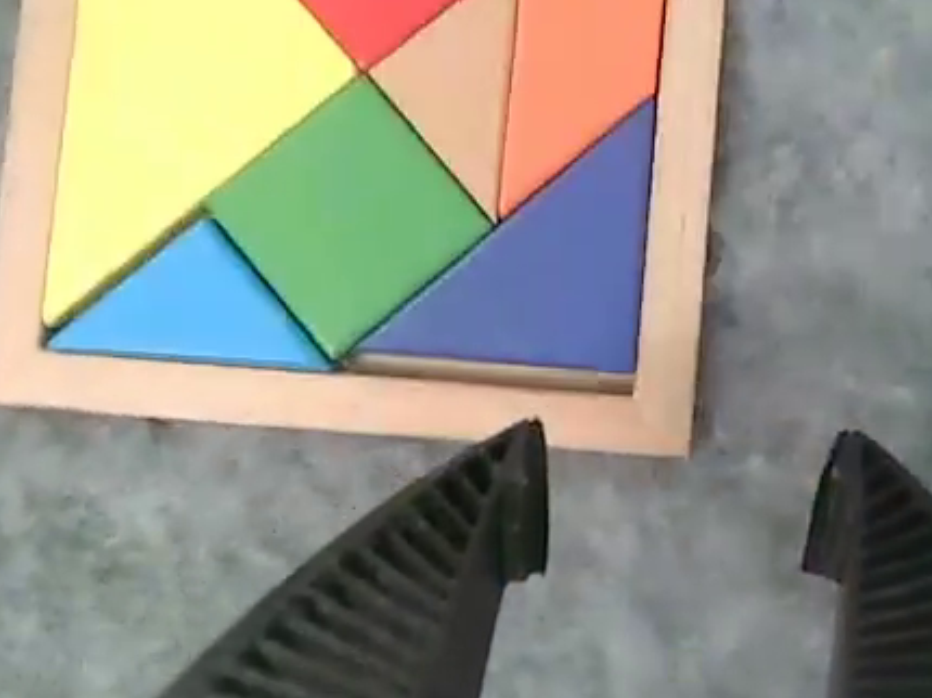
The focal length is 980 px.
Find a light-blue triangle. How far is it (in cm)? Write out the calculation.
Pixel: (198, 313)
Endpoints: (188, 358), (198, 222)
Size in pixels = sqrt((198 - 188)^2 + (358 - 222)^2) = 136 px
True size ≈ 2.3 cm
Distance = focal length * true size / size in pixels = 980 * 2.3 / 136 = 16.6 cm
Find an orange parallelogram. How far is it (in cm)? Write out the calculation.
Pixel: (588, 22)
Endpoints: (516, 14), (663, 29)
Size in pixels = sqrt((663 - 516)^2 + (29 - 14)^2) = 148 px
True size ≈ 2.6 cm
Distance = focal length * true size / size in pixels = 980 * 2.6 / 148 = 17.2 cm
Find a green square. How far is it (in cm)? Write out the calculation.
Pixel: (350, 215)
Endpoints: (269, 282), (427, 150)
Size in pixels = sqrt((427 - 269)^2 + (282 - 150)^2) = 206 px
True size ≈ 3.5 cm
Distance = focal length * true size / size in pixels = 980 * 3.5 / 206 = 16.7 cm
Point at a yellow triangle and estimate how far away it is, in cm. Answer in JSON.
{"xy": [167, 107], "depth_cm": 17.0}
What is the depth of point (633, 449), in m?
0.167
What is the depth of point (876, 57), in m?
0.181
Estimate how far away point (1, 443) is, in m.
0.175
